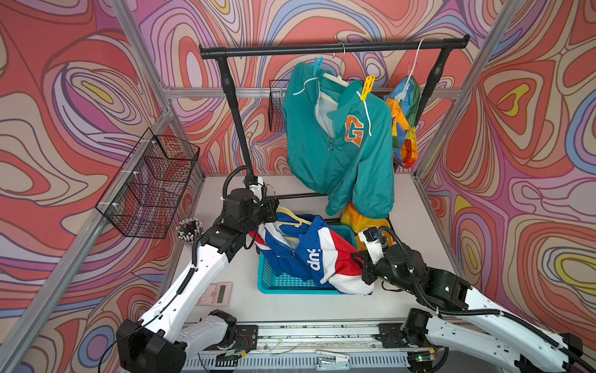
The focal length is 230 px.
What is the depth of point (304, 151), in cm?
79.3
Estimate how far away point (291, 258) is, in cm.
81.2
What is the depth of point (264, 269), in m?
0.808
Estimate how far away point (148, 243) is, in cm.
85.0
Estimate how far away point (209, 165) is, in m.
1.219
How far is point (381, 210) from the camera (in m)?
0.747
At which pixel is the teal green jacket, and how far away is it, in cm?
(342, 149), 74.0 cm
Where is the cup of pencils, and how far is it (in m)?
(187, 229), 0.817 m
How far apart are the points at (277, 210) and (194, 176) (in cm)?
69.8
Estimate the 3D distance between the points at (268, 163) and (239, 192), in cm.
66.0
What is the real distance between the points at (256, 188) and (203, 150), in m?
0.629
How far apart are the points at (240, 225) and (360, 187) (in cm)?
34.7
